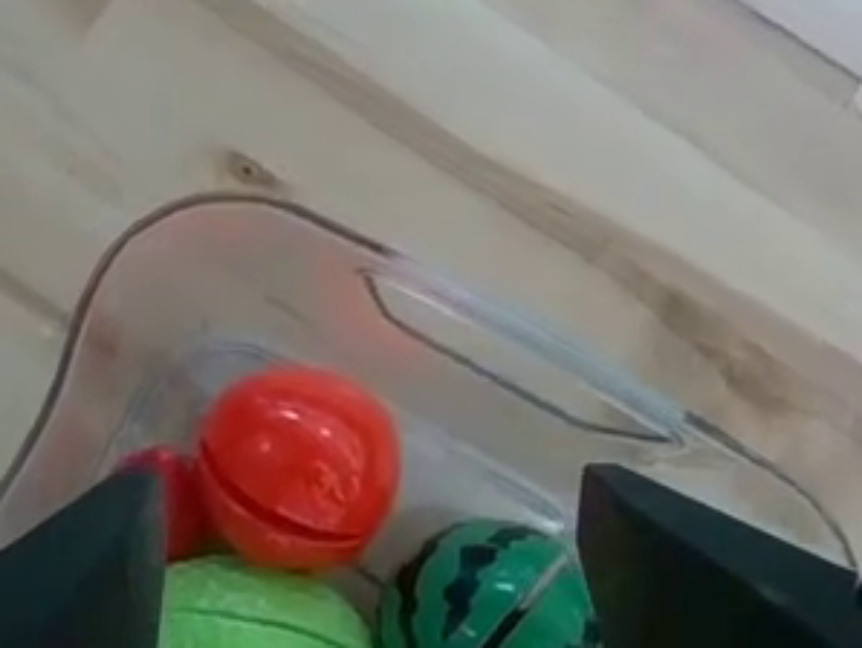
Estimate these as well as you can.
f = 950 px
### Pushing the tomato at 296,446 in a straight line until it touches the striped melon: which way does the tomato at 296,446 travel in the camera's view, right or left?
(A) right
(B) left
A

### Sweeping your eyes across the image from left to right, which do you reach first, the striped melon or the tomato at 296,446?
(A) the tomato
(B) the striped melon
A

